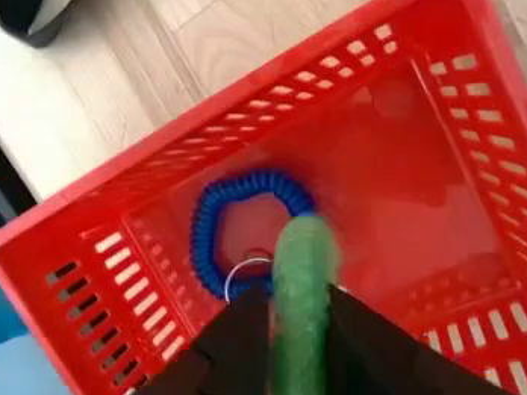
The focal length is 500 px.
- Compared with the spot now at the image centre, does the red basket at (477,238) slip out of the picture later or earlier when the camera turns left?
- earlier
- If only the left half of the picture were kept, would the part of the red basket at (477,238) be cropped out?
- yes
